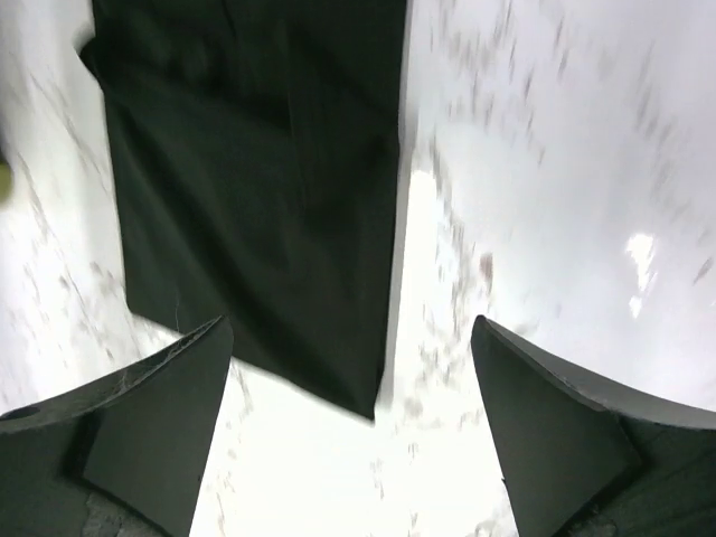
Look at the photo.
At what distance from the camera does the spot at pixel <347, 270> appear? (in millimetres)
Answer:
260 millimetres.
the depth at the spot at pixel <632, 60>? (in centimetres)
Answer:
18.3 centimetres.
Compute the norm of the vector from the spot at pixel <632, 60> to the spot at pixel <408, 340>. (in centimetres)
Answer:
17.9 centimetres.
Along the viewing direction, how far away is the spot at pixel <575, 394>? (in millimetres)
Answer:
84 millimetres.
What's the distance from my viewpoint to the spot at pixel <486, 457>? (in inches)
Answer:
10.5 inches.
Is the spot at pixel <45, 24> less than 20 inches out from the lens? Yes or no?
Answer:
Yes.
